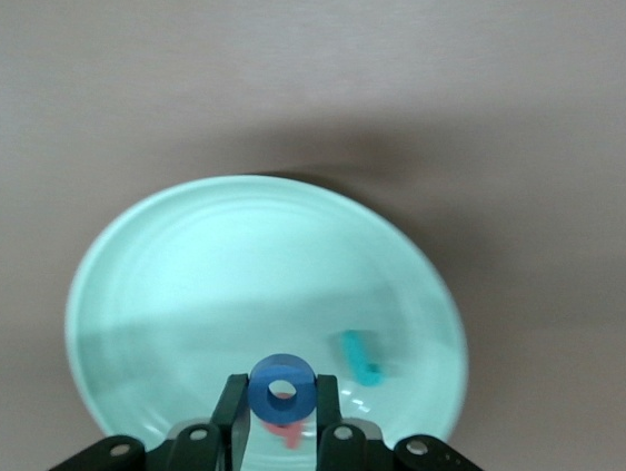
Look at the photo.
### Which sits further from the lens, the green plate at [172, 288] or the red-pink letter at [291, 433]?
The green plate.

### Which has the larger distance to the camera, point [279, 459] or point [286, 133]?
Point [279, 459].

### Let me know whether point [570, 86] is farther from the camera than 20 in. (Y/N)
N.

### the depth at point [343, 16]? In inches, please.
7.3 in.

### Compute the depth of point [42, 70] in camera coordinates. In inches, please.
8.0 in.

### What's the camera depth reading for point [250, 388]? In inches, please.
5.8 in.

